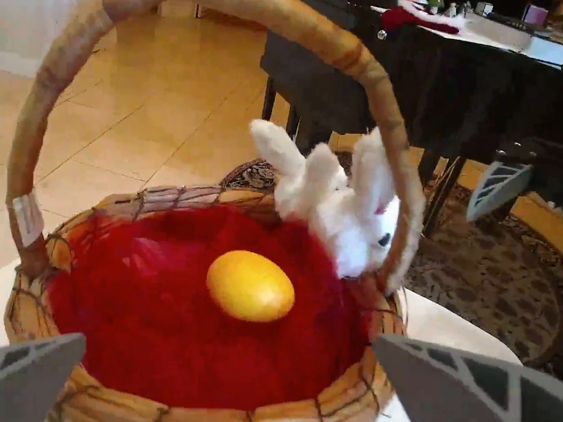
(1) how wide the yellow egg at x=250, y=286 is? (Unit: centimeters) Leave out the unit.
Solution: 5
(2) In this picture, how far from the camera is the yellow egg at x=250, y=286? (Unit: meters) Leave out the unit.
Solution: 0.26
